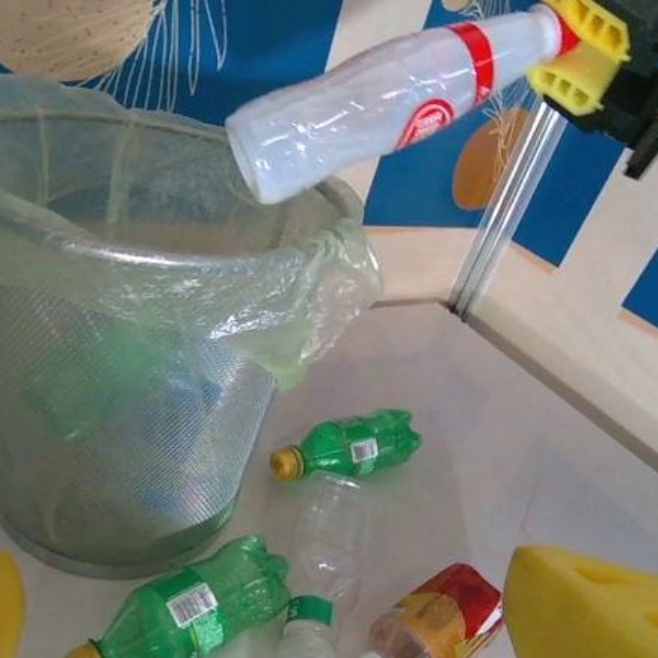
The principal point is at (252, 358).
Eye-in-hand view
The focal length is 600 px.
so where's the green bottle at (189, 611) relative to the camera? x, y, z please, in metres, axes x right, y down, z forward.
(-0.040, 0.161, 0.376)
